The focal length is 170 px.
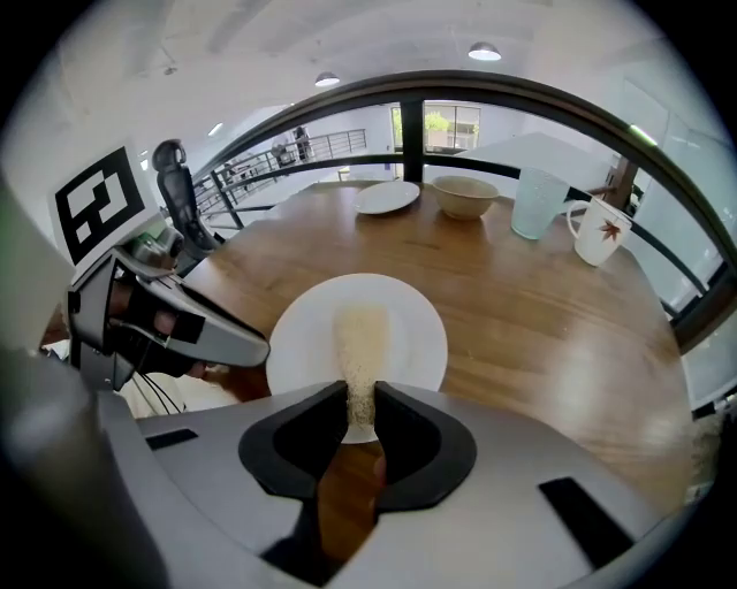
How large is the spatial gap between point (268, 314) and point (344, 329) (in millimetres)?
113

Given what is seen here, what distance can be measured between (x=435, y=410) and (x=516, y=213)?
31.6cm

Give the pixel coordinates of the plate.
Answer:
(403, 346)

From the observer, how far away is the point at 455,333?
0.474 feet

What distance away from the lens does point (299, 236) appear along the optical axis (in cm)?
28.9

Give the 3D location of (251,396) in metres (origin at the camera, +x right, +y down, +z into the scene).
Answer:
(-0.105, 0.090, 0.127)

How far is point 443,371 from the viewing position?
0.115 m

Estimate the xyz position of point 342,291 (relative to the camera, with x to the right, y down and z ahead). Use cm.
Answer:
(-2.7, -0.5, 18.0)

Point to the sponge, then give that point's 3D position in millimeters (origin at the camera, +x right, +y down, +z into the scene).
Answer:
(359,339), at (-7, 31, 123)

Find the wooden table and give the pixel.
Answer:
(541, 335)

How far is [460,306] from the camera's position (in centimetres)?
16.0

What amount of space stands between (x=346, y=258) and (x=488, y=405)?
219 mm

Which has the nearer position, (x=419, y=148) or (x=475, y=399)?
(x=475, y=399)

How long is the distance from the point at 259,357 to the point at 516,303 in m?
0.248

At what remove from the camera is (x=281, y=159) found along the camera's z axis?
2978 mm

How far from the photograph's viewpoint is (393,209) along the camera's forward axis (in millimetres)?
279

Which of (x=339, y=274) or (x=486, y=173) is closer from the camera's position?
(x=339, y=274)

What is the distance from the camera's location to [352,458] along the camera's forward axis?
0.095 meters

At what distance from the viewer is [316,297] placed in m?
0.179

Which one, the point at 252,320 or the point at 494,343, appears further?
the point at 252,320
